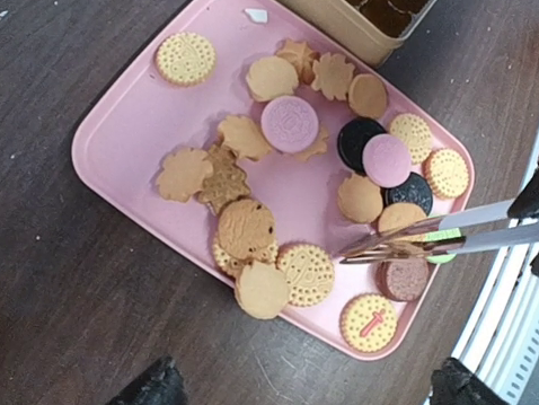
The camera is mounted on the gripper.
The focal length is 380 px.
* **tip-to-pink tray at pixel x=120, y=133 offset:** 14.3 cm left, 1.3 cm up, 19.2 cm forward
* **the cookies at pixel x=306, y=272 forward separation from fingertips along the gripper's axis:** 16.4 cm
